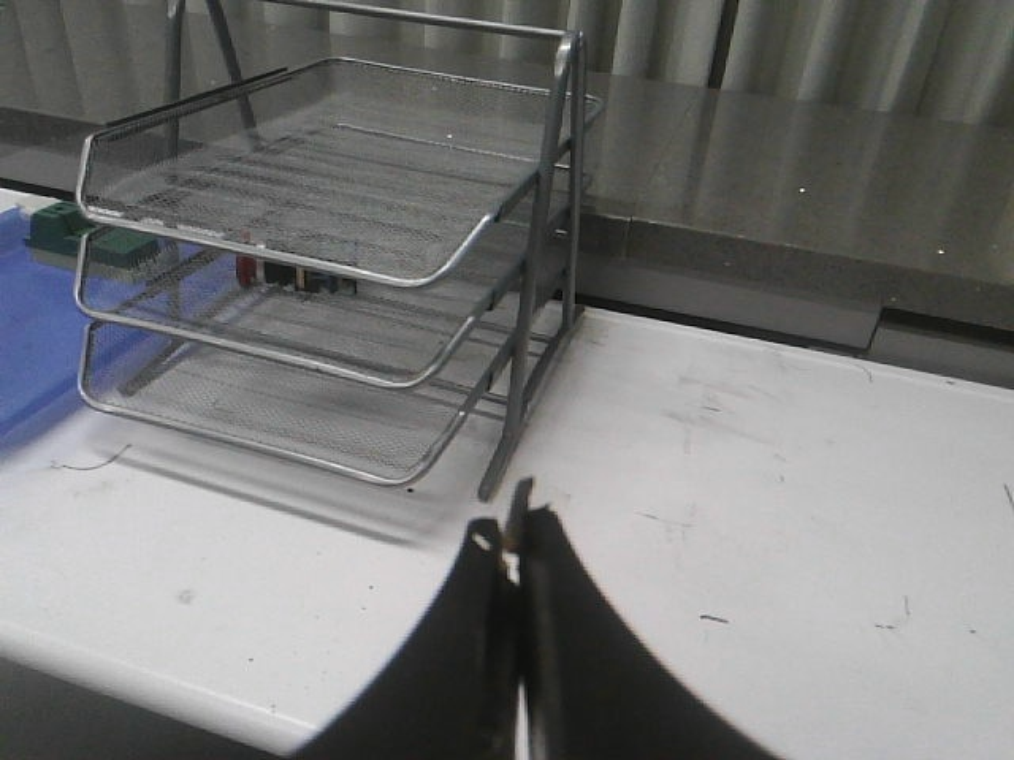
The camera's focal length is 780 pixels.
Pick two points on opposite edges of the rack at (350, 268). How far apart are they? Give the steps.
Real size: about 35.6 cm
Edges: (83, 208), (575, 271)
Apparent size = sqrt((575 - 83)^2 + (271 - 208)^2) = 496 px
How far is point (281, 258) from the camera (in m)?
0.437
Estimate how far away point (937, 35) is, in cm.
117.0
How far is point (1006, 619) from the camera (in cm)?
45.4
